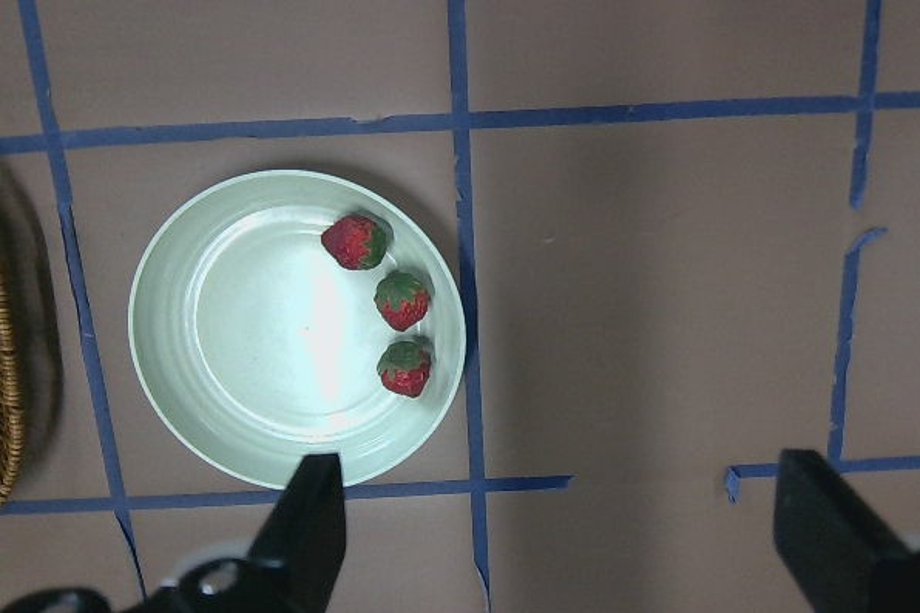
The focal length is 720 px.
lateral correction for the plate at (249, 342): Left.
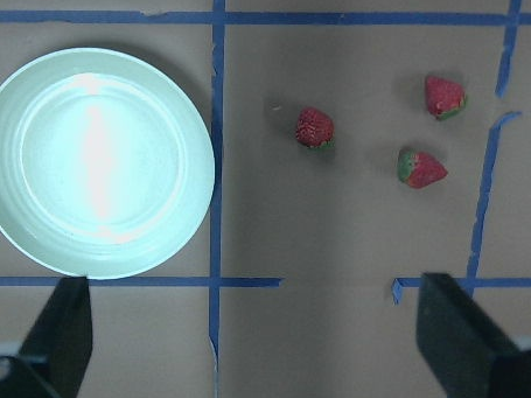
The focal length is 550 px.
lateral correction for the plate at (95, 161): Left.
